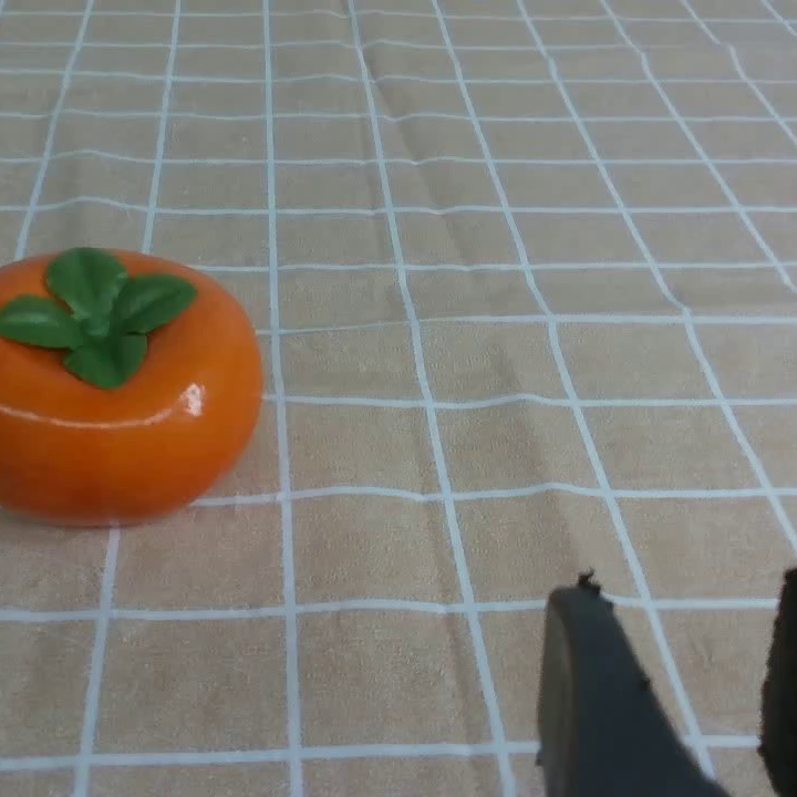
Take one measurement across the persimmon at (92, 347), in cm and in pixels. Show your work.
True size ≈ 7.7 cm
Opposite edges: (87, 248), (101, 524)
Apparent size = sqrt((101 - 87)^2 + (524 - 248)^2) = 276 px
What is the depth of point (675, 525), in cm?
29.1
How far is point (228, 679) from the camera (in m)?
0.25
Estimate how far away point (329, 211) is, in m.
0.41
